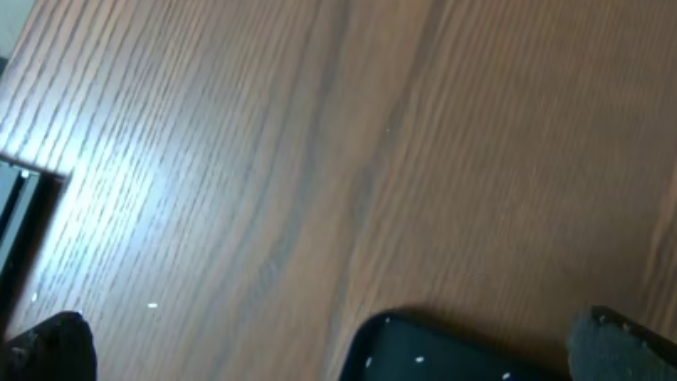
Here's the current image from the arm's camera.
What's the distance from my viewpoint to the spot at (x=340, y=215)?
In this image, the depth of the spot at (x=340, y=215) is roughly 31.4 cm.
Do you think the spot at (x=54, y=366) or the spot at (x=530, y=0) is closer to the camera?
Looking at the spot at (x=54, y=366) and the spot at (x=530, y=0), what sits nearer the lens is the spot at (x=54, y=366).
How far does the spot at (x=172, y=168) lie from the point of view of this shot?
The spot at (x=172, y=168) lies at roughly 30.9 cm from the camera.
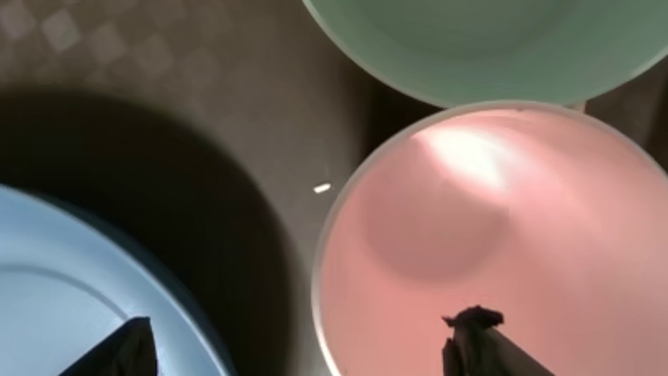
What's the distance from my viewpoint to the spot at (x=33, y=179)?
In this image, the depth of the spot at (x=33, y=179) is roughly 19.4 cm.
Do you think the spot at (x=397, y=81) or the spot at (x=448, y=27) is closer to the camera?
Looking at the spot at (x=397, y=81) and the spot at (x=448, y=27), what sits nearer the lens is the spot at (x=397, y=81).
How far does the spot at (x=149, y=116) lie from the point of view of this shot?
The spot at (x=149, y=116) lies at roughly 19.1 cm from the camera.
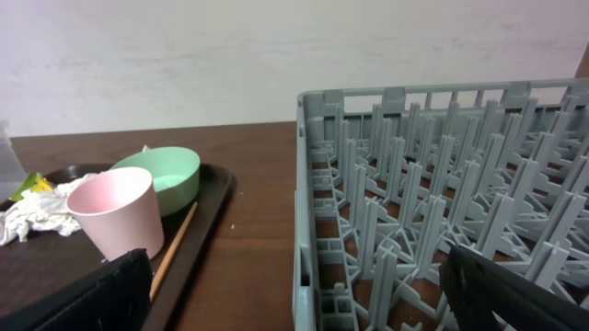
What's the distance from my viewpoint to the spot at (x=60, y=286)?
In this image, the depth of the spot at (x=60, y=286) is roughly 29.0 cm.
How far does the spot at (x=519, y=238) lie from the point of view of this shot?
The spot at (x=519, y=238) lies at roughly 30.5 cm from the camera.
